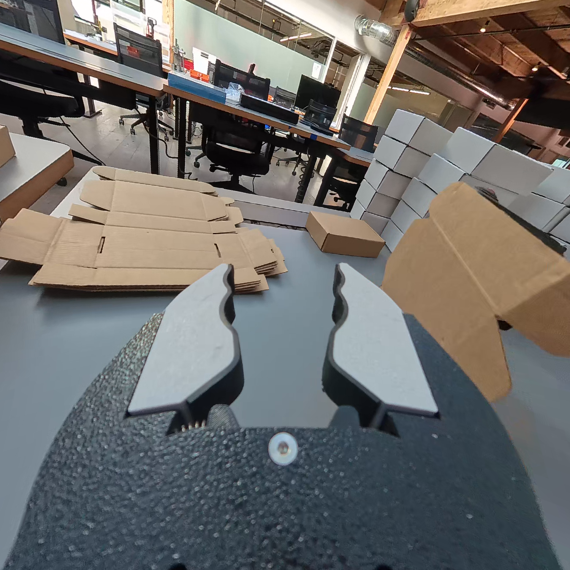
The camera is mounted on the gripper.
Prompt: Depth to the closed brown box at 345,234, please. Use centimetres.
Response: About 50.0 centimetres

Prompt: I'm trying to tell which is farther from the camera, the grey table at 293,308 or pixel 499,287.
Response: The grey table at 293,308

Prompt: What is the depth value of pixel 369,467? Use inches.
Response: About 1.8 inches

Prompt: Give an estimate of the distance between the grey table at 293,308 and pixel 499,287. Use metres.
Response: About 0.228 metres

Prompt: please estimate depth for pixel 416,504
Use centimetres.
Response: About 4.2 centimetres

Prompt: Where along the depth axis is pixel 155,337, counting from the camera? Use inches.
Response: About 3.1 inches

